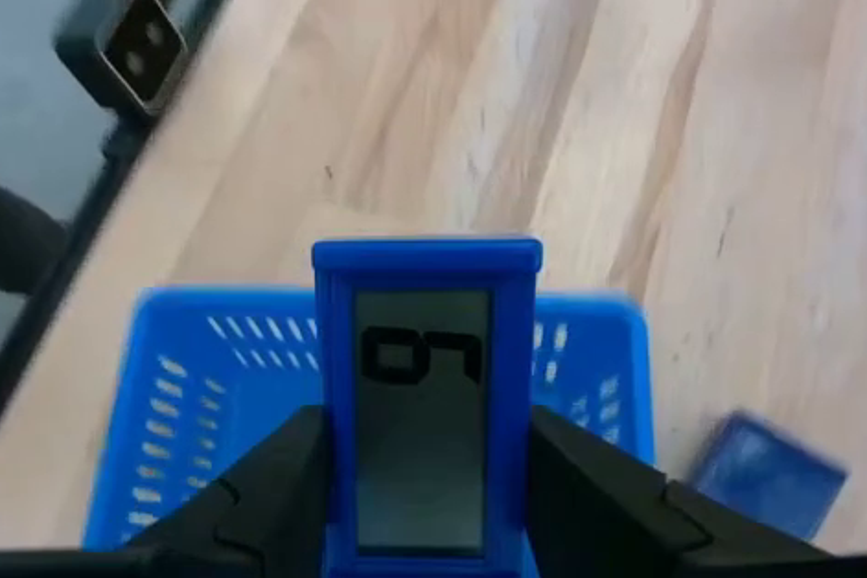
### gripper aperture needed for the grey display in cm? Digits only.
2.0

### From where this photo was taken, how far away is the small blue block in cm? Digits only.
17.7

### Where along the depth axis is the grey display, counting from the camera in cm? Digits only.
9.1

